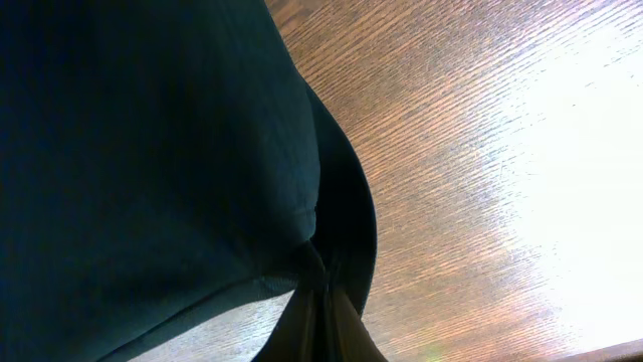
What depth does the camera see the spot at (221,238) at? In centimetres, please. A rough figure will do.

22 cm

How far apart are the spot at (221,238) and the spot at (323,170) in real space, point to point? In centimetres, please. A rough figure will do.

8 cm

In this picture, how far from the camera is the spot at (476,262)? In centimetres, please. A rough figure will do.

22 cm

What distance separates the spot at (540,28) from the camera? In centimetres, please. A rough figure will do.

15 cm

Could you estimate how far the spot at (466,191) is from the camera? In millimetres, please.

195 mm

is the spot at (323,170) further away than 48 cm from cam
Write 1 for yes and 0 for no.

0

